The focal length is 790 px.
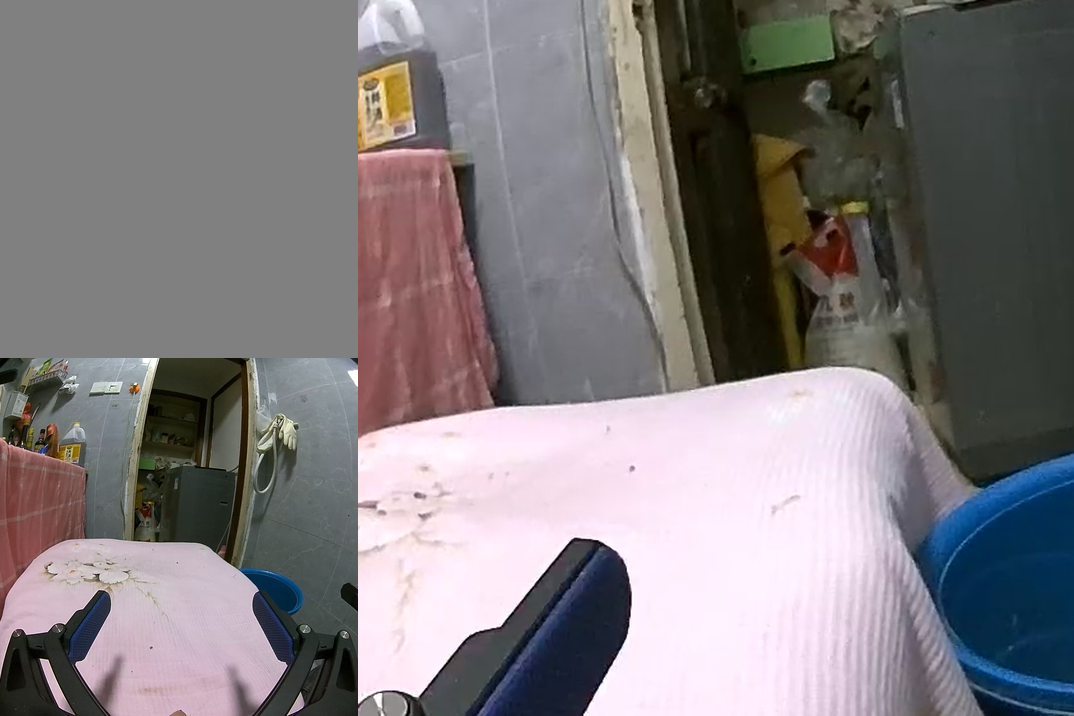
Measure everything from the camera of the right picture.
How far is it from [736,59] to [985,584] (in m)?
1.54

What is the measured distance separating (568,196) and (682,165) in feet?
0.54

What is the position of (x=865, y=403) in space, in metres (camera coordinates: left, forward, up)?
(-0.090, 0.470, -0.028)

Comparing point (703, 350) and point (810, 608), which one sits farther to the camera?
point (703, 350)

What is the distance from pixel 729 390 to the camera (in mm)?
541

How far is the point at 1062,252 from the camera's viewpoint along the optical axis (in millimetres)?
1210

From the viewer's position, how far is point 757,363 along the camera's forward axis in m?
1.82

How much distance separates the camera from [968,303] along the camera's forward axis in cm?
125.6

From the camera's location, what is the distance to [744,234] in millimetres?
1761

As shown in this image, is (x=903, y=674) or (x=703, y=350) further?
(x=703, y=350)

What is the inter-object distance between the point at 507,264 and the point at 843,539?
786mm

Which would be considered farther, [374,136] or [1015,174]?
[1015,174]

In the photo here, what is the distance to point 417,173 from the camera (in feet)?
2.69

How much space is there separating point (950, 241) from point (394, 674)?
44.84 inches

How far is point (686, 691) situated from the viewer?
0.23 m

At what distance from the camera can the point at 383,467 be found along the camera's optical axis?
0.53 m

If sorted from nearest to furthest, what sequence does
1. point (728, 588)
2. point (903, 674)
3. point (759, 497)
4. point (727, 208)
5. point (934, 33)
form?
point (903, 674), point (728, 588), point (759, 497), point (934, 33), point (727, 208)

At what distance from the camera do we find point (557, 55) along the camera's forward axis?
91.8 centimetres

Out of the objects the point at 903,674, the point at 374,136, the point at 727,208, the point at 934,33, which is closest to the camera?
the point at 903,674

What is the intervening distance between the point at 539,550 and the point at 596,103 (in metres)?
0.71

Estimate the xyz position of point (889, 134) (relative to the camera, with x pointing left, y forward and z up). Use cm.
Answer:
(-33.1, 148.3, 44.4)

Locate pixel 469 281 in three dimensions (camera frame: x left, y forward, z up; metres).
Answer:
(0.304, 0.919, 0.087)

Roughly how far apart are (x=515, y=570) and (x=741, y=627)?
4.55 inches
